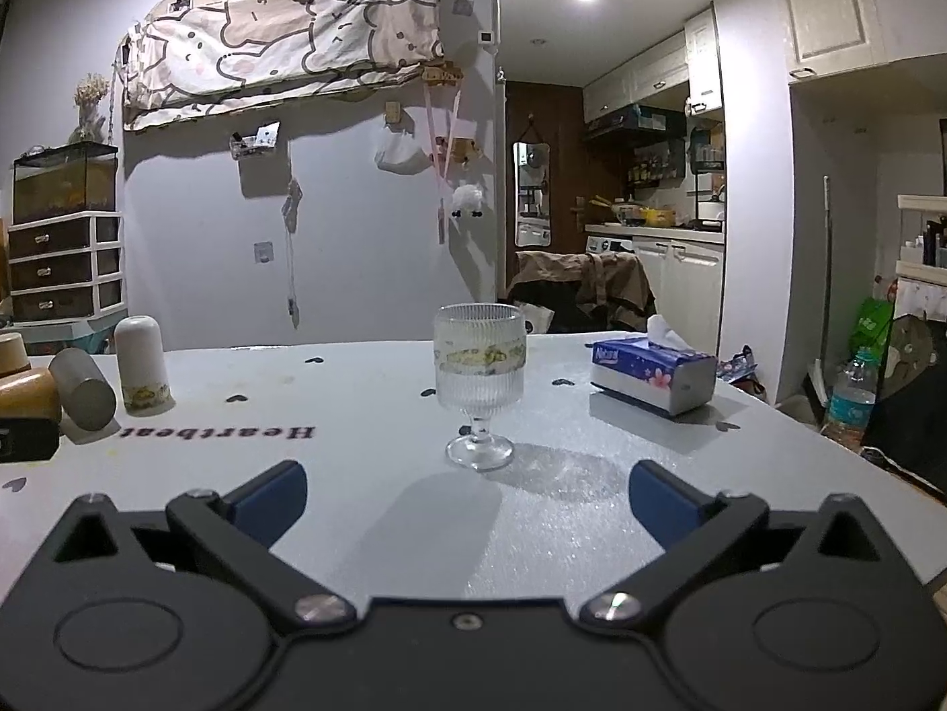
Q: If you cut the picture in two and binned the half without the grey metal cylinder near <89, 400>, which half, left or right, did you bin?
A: right
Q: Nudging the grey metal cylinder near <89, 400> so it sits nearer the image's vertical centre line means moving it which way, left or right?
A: right
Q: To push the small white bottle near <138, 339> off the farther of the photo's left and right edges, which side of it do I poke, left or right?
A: left
